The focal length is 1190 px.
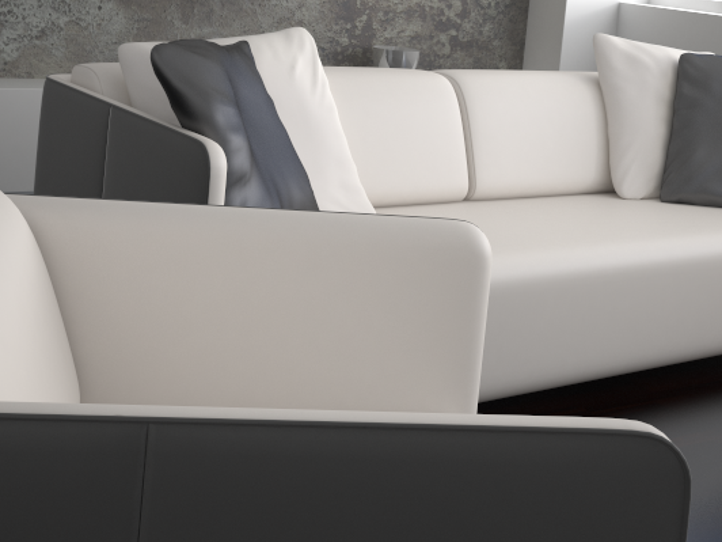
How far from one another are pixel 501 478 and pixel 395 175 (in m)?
2.13

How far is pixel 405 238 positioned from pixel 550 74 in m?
2.00

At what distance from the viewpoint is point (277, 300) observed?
5.61ft

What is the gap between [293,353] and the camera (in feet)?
5.69

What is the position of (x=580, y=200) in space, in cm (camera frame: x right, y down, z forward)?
(63, -20, 345)

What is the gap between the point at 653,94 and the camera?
358cm

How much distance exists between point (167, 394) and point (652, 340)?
160cm

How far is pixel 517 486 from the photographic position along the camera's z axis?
3.43 ft

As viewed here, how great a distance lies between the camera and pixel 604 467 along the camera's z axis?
1055 mm

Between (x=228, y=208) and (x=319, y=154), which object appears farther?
(x=319, y=154)

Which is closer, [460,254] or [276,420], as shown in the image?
[276,420]

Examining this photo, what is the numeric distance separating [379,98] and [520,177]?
51cm

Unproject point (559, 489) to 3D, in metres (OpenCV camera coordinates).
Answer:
(0.17, 0.18, 1.05)

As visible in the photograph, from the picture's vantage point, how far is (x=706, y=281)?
3066 millimetres

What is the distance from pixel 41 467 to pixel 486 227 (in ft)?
6.82

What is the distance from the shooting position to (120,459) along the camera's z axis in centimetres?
100

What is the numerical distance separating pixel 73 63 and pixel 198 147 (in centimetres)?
280

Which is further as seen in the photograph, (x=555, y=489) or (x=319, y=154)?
(x=319, y=154)

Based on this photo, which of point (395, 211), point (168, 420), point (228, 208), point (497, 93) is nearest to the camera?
point (168, 420)

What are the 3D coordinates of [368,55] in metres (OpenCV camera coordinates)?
(0.03, -0.99, 5.51)

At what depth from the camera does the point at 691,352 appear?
3.10m

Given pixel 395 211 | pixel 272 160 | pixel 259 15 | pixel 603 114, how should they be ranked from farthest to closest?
1. pixel 259 15
2. pixel 603 114
3. pixel 395 211
4. pixel 272 160

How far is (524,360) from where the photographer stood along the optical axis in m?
2.76
